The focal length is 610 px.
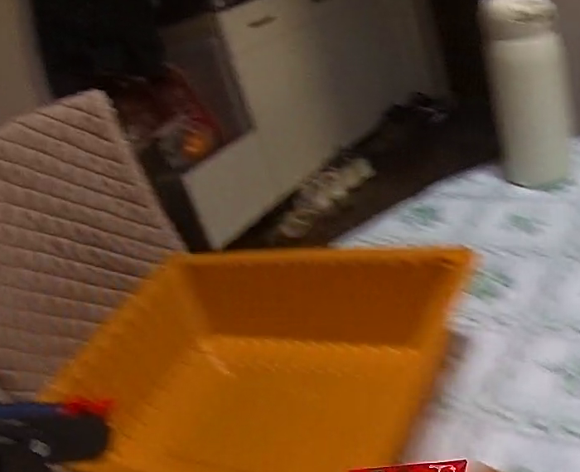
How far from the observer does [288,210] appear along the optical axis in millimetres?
2497

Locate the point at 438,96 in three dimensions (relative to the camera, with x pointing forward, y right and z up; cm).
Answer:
(323.3, 76.4, 76.9)

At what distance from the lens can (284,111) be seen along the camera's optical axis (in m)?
2.506

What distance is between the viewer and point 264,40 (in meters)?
2.389

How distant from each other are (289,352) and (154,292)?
12.4 cm

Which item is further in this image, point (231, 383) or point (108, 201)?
point (108, 201)

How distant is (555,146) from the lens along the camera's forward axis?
0.543 metres

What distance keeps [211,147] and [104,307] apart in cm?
143.2

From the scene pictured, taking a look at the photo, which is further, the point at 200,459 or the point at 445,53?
the point at 445,53

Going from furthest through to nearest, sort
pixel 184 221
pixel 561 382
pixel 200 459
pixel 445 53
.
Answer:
pixel 445 53 → pixel 184 221 → pixel 200 459 → pixel 561 382

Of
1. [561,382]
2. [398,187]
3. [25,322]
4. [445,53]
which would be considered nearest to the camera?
[561,382]

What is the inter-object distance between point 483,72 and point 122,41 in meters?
1.880

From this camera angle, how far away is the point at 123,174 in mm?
983

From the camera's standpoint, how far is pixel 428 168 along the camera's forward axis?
8.528ft

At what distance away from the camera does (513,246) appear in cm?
48.3

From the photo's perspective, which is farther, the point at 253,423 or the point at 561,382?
the point at 253,423

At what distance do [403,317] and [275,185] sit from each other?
2.118 m

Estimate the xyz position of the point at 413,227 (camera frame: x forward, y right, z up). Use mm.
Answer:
(565, 112, 8)

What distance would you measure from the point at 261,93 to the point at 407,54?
1065mm

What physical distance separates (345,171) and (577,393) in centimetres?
232.1

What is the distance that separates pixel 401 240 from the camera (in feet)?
1.810

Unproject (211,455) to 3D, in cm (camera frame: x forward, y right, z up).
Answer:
(38.9, -5.5, -14.1)

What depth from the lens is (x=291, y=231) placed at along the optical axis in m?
2.324
